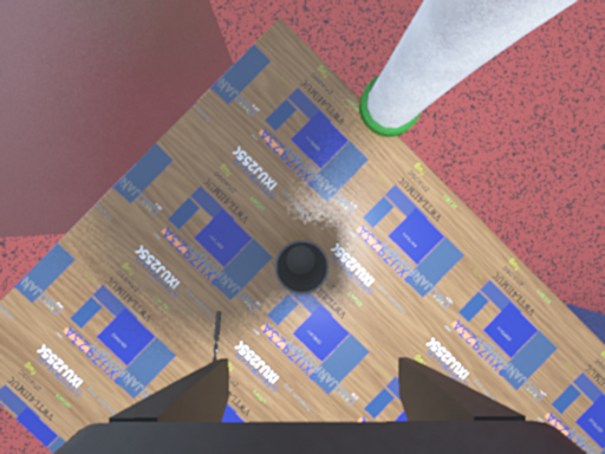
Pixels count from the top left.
The distance between the lens and the cup at (301, 267) is 50.5 centimeters.
The depth of pixel (20, 136) exceeds that of pixel (319, 70) by 11.3 centimeters.
The direct distance between the cup at (301, 267) and pixel (331, 278) works out to 4.8 centimeters.
The range from the camera to pixel (239, 102) is 50.2 centimeters.
Seen from the camera, pixel (396, 40) lies further off than pixel (331, 278) by about 92.2 centimeters.
Straight-line distance, pixel (275, 135) to pixel (20, 136): 49.0 centimeters.
The range from the camera to pixel (500, 248) is 51.7 centimeters.
